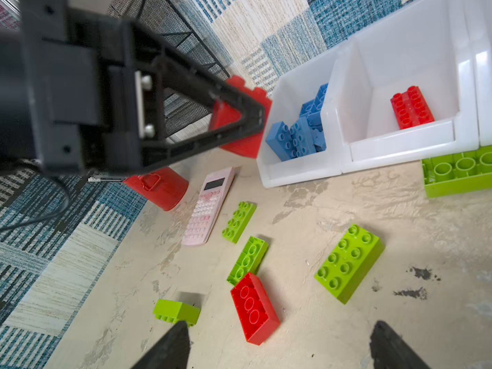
In the frame, are the gripper jaws left or right of the green brick near (237,223)? -> right
How should the gripper move laterally to line up with the green lego near (485,168): to the right or to the left? -> right
The green brick near (237,223) is where the green lego near (485,168) needs to go. Does it have to move closer to the camera or farther from the camera? -> farther
Considering only the image's vertical axis, to reach the red lego near (412,111), which way does the green brick near (237,223) need to move? -> up
Which side of the image would the green brick near (237,223) move toward on its way to the red lego near (412,111), the left or the right? -> right
The green lego near (485,168) stays where it is. Does the red lego near (412,111) need to move up or down in the image to get there? -> down
